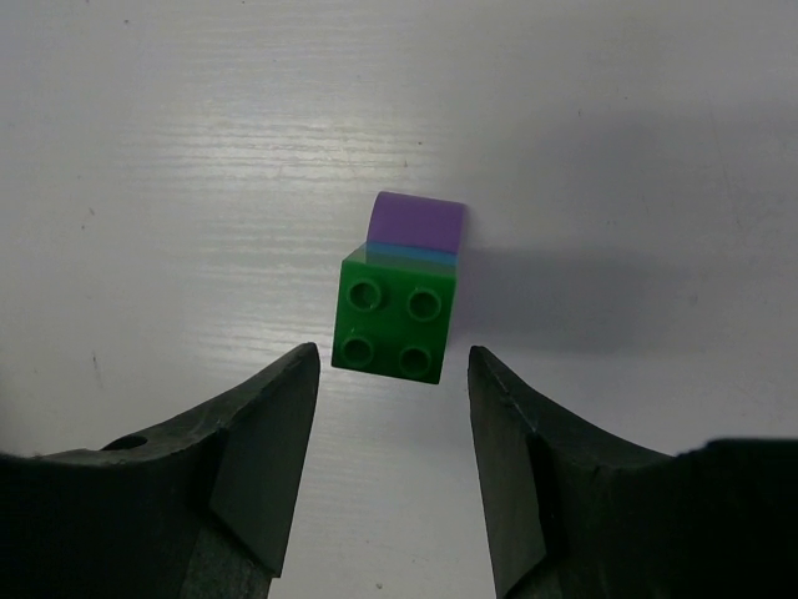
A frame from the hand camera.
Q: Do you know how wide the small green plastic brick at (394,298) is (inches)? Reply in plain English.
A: In reality, the small green plastic brick at (394,298) is 1.2 inches wide.
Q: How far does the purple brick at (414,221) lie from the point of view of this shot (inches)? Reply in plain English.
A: The picture puts the purple brick at (414,221) at a depth of 6.7 inches.
